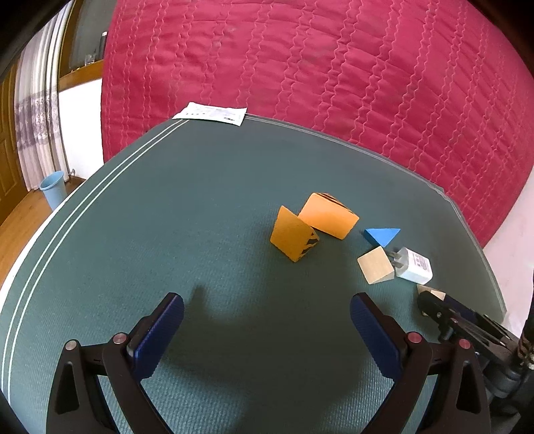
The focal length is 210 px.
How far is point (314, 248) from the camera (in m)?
0.188
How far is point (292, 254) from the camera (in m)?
0.169
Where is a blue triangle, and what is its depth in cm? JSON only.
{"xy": [382, 235], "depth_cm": 18.2}
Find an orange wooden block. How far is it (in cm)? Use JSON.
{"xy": [323, 211], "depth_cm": 18.3}
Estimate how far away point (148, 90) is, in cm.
41.8
